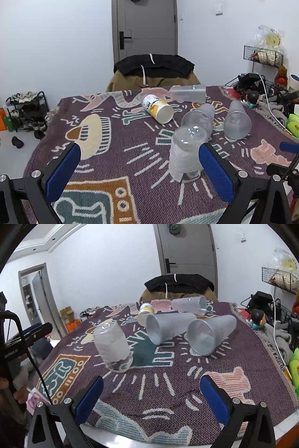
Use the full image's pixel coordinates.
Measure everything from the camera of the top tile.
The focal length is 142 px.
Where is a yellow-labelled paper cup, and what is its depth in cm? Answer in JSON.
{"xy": [158, 108], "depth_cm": 41.9}
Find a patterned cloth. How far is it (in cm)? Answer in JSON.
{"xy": [114, 163], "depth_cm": 29.4}
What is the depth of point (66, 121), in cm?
44.4
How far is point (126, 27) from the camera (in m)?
1.620
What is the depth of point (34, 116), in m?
1.518
